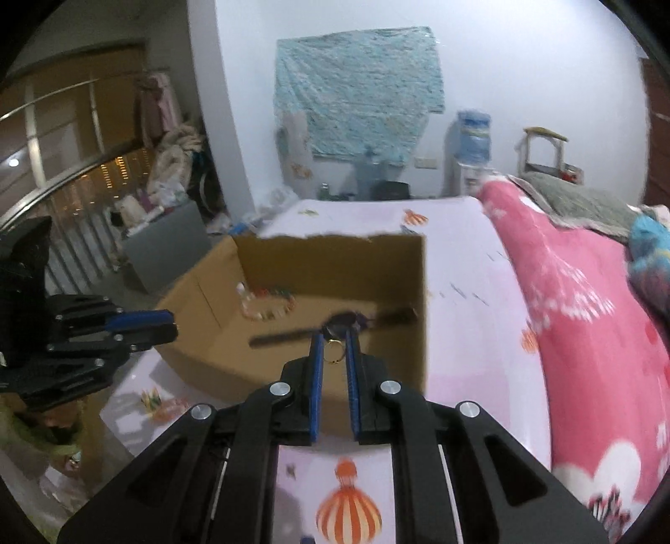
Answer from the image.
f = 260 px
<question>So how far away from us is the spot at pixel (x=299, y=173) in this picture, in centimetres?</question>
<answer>192.5 centimetres.</answer>
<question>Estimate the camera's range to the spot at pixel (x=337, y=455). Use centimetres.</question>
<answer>20.8 centimetres.</answer>
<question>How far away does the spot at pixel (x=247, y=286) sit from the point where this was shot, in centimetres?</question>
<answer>43.4 centimetres.</answer>
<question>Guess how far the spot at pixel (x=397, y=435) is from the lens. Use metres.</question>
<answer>0.063 metres.</answer>
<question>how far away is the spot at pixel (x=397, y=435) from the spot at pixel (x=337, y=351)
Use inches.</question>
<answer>9.6 inches.</answer>
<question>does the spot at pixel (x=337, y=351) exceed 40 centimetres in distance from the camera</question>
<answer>No.</answer>
